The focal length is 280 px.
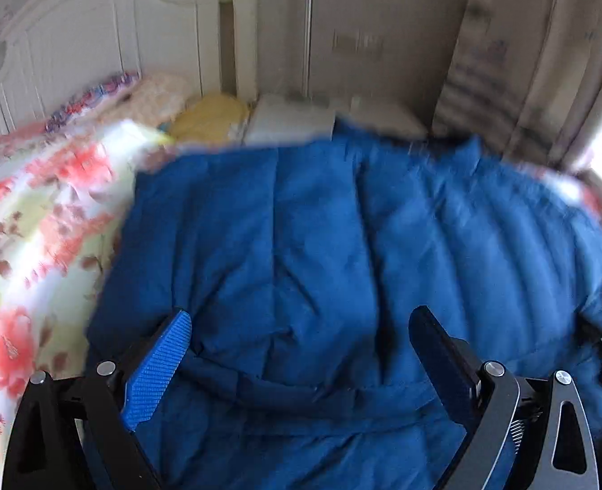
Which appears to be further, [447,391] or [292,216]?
[292,216]

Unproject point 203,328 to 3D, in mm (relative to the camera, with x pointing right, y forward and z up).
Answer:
(-42, 110, -36)

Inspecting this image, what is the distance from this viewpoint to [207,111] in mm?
734

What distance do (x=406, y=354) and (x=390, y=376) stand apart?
0.012m

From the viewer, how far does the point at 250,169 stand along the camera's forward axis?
0.545 feet

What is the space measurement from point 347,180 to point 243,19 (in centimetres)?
84.3

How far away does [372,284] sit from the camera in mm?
131

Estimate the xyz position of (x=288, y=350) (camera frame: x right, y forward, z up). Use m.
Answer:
(-0.005, 0.110, -0.044)

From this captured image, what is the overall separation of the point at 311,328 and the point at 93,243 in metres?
0.212

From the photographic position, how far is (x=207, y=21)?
2.104 feet

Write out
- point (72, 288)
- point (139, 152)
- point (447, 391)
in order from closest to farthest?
1. point (447, 391)
2. point (72, 288)
3. point (139, 152)

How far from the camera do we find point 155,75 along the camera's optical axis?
734mm

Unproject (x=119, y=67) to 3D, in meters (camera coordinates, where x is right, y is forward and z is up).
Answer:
(-0.672, 0.702, 0.648)

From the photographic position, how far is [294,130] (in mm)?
661

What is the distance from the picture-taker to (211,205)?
0.477 feet

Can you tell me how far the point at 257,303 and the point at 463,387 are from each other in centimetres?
8.8

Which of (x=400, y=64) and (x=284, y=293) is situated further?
(x=400, y=64)

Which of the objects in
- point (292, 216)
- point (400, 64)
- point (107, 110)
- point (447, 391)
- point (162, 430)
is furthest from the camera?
point (400, 64)

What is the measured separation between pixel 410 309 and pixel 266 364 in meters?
0.071

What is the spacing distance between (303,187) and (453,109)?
74.0 cm

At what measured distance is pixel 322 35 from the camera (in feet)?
2.370

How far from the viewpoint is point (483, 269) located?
138 mm
